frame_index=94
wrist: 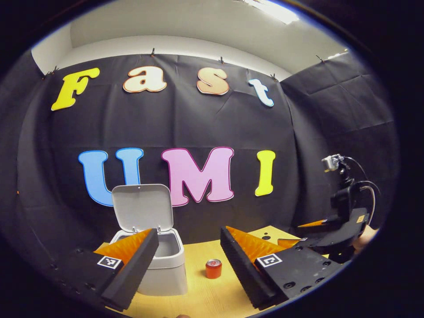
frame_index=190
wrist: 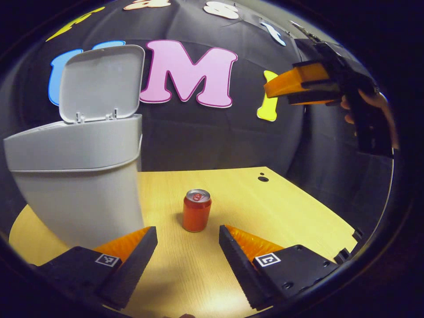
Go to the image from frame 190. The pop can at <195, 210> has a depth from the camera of 28.9 centimeters.
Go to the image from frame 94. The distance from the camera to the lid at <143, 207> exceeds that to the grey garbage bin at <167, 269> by 17.0 centimeters.
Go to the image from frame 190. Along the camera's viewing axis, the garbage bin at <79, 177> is 8.8 centimeters out.
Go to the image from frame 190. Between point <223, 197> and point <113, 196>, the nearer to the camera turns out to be point <113, 196>.
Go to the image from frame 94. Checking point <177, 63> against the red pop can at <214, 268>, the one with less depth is the red pop can at <214, 268>.
